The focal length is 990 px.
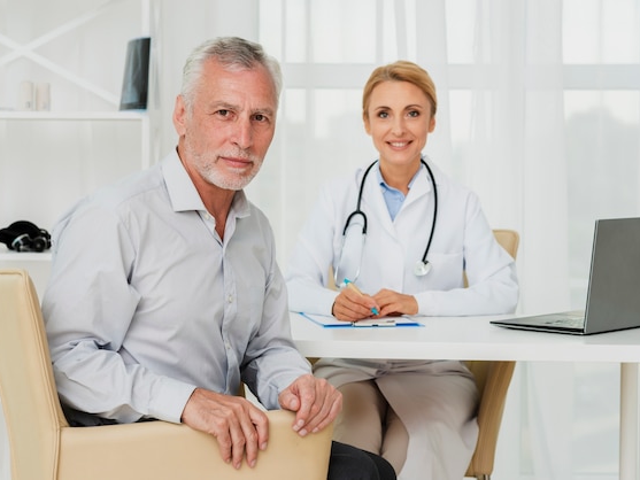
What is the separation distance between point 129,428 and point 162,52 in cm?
209

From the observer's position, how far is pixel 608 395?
3.46m

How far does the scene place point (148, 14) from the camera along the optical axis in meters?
2.94

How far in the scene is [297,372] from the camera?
1754 millimetres

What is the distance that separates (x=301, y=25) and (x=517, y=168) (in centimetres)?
87

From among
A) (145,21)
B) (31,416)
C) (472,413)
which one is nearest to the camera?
(31,416)

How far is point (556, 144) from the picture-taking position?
3.34 meters

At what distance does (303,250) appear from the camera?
2463 mm

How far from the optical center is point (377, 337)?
1917 millimetres

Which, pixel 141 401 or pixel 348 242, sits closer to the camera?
pixel 141 401

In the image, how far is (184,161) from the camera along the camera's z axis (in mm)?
1743

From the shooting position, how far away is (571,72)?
11.1ft

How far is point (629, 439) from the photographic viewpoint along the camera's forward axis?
7.03 ft

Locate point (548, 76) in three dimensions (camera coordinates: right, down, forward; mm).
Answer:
(766, -548, 3318)

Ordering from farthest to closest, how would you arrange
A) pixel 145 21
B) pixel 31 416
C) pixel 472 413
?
pixel 145 21 → pixel 472 413 → pixel 31 416

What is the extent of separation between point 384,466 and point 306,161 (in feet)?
5.62

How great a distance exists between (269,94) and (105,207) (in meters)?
0.34

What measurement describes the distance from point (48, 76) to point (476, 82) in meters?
1.41

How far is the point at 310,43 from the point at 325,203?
1.01 m

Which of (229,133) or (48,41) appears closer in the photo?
(229,133)

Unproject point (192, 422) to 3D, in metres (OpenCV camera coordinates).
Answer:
(-0.19, 0.27, 1.46)

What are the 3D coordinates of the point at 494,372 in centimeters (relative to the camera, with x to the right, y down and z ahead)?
(40, 30, 225)

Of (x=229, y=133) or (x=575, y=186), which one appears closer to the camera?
(x=229, y=133)
